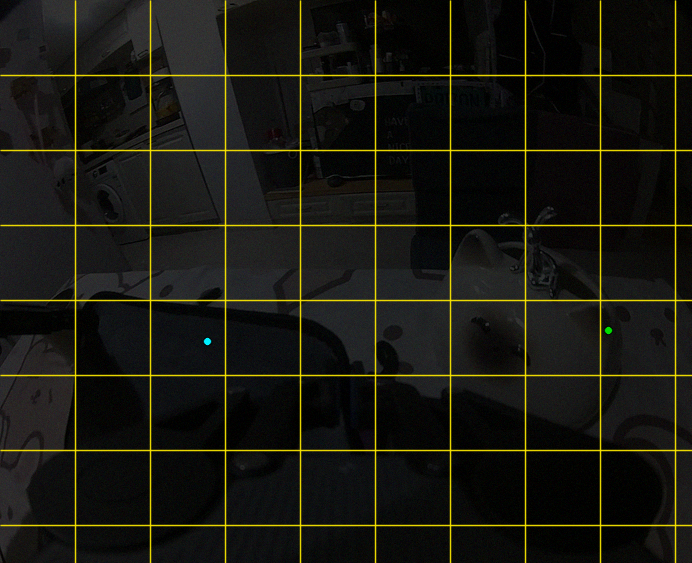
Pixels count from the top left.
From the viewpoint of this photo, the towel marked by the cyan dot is 18.9 centimeters away.
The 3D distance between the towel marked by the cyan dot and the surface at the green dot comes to 24.9 centimeters.
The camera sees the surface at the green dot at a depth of 14.6 centimeters.
